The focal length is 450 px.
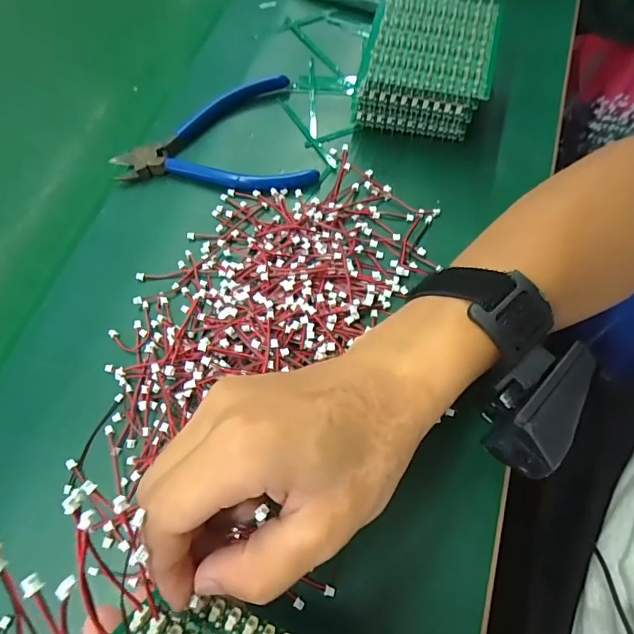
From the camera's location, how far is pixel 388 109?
1.051 feet

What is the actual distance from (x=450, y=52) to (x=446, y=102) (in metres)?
0.04

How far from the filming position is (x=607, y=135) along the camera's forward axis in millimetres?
642

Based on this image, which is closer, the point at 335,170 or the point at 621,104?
the point at 335,170

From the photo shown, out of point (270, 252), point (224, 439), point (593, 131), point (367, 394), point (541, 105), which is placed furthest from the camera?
point (593, 131)

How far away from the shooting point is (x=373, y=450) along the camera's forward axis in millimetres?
166

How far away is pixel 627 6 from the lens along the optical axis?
0.80m

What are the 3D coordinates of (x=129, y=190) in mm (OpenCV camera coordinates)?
(-138, -93, 334)

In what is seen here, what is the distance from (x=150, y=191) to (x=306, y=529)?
0.885 feet

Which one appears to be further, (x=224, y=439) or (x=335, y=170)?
(x=335, y=170)

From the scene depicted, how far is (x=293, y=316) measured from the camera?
0.27m

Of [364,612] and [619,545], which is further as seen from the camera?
[619,545]

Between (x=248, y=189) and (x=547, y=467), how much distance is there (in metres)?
0.25

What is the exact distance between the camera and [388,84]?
30.0 centimetres

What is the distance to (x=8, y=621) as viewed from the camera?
22.2 centimetres

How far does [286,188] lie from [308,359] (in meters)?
0.13

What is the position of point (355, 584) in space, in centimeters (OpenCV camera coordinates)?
(1.9, 13.4, 22.7)

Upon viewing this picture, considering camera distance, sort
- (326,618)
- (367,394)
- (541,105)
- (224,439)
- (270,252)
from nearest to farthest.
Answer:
(224,439) → (367,394) → (326,618) → (270,252) → (541,105)

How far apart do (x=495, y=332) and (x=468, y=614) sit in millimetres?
139

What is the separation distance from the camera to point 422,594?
22.5 cm

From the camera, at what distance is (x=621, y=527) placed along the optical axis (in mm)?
331

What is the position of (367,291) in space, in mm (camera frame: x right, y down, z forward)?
(31, -16, 279)

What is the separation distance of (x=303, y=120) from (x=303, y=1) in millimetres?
153
